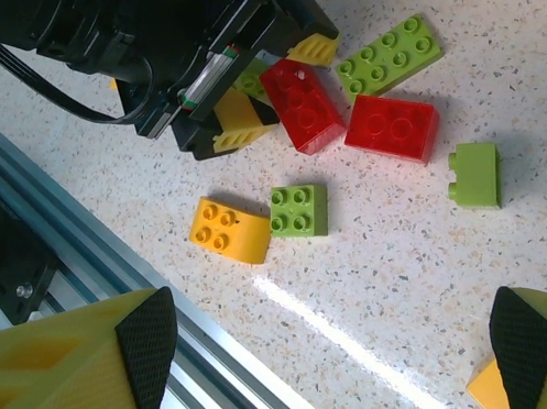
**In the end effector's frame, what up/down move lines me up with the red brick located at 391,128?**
0.027 m down

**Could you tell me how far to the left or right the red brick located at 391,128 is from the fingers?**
0.035 m to the right

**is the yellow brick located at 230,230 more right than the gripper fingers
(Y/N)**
N

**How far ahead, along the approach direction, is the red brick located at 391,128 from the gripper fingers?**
0.161 m

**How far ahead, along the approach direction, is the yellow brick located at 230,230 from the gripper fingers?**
0.165 m

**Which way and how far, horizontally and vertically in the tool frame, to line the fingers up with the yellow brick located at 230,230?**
0.066 m to the left; 0.103 m down

